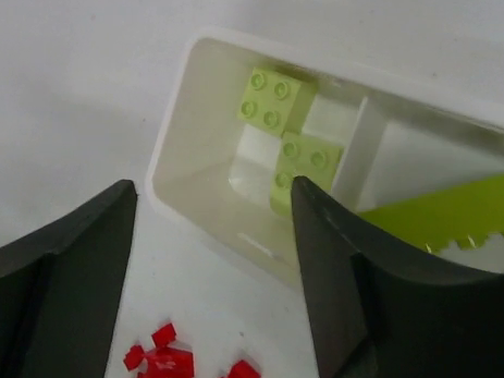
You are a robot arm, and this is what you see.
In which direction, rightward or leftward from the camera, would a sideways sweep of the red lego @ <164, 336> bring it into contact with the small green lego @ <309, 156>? Rightward.
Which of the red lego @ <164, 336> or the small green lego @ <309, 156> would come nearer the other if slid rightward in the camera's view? The red lego.
